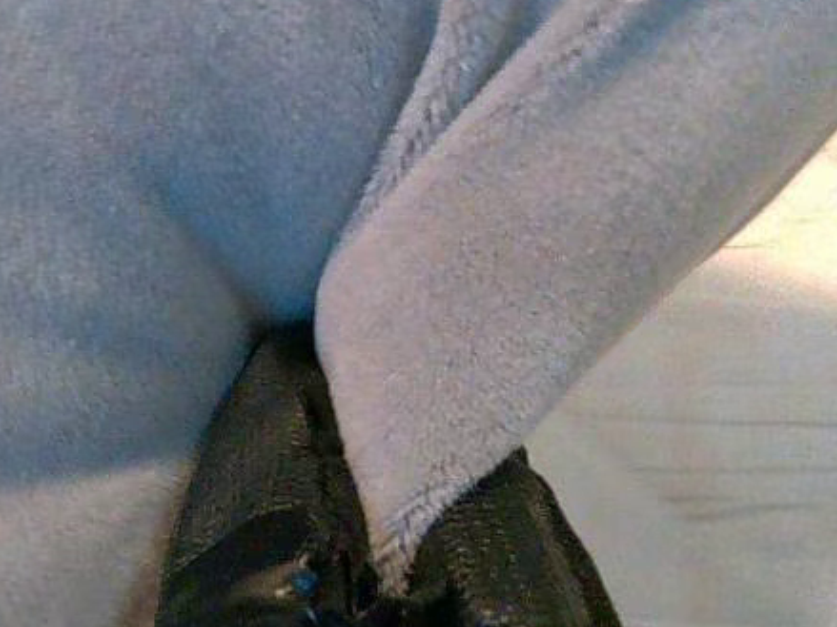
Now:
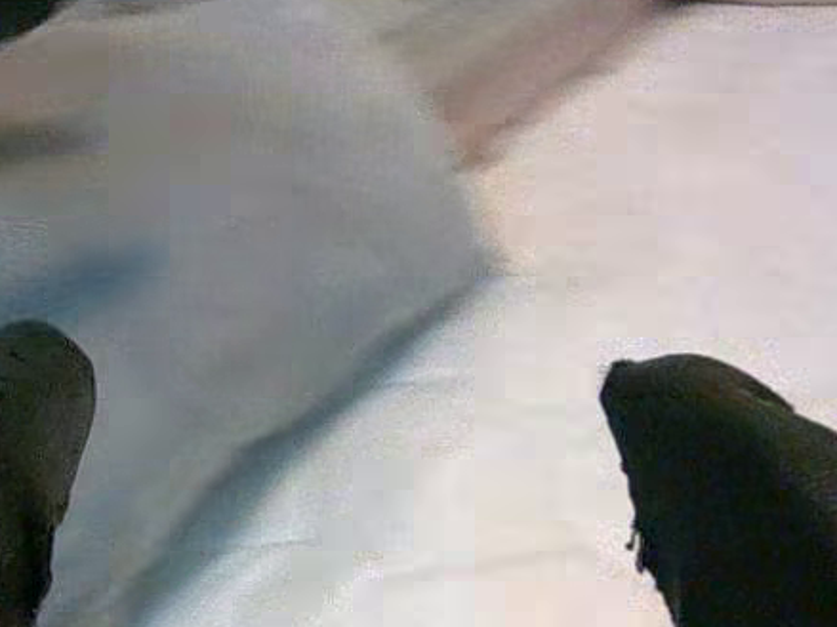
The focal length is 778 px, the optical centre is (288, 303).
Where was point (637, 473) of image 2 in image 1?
on the gripper
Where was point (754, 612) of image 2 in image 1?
on the gripper
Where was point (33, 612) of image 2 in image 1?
on the gripper
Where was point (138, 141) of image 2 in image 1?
out of view
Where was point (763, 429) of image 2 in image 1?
on the gripper
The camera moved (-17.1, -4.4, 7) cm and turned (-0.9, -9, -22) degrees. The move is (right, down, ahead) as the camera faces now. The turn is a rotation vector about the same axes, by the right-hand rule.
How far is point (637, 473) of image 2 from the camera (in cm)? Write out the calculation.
In image 1: it moves with the camera, so can't triangulate
Estimated depth ≈ 9.4 cm
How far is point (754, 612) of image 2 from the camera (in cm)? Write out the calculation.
In image 1: it moves with the camera, so can't triangulate
Estimated depth ≈ 7.2 cm
